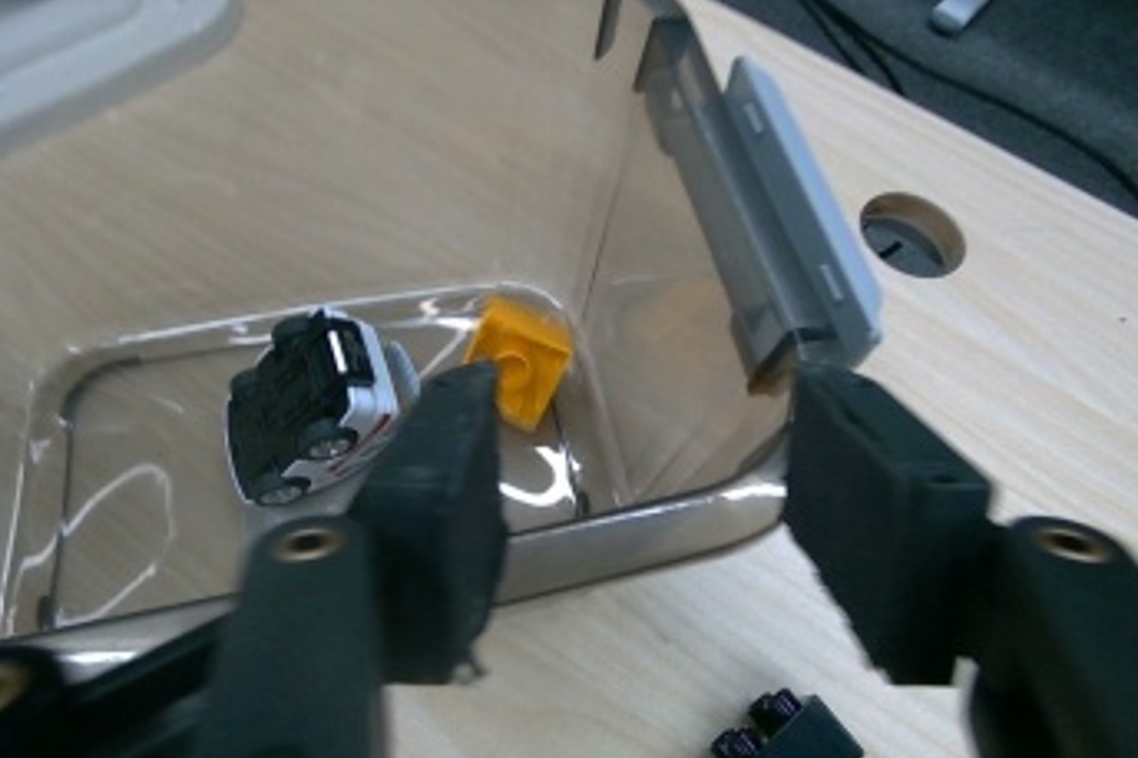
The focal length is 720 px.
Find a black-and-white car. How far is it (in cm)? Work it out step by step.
Location: (306, 405)
Opposite edges: (241, 493), (376, 329)
Apparent size = √((376 - 241)² + (493 - 329)²) = 212 px
Physical size ≈ 6.6 cm
Distance = focal length × physical size / apparent size = 720 × 6.6 / 212 = 22.4 cm
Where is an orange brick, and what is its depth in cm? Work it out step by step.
Location: (524, 359)
Opposite edges: (471, 345), (559, 383)
Apparent size = √((559 - 471)² + (383 - 345)²) = 96 px
Physical size ≈ 3.2 cm
Distance = focal length × physical size / apparent size = 720 × 3.2 / 96 = 24.0 cm
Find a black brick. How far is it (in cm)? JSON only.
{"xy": [785, 736], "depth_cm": 19.3}
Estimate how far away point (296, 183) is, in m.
0.305
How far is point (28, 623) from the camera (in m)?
0.217
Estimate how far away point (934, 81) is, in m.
1.393
